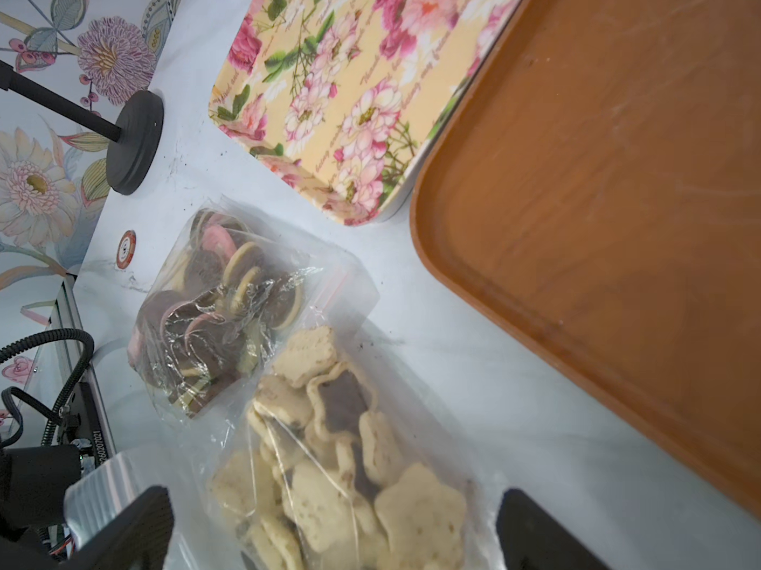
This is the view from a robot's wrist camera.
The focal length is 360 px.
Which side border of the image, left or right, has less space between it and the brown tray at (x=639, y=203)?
right

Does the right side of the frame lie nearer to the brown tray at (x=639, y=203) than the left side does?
yes

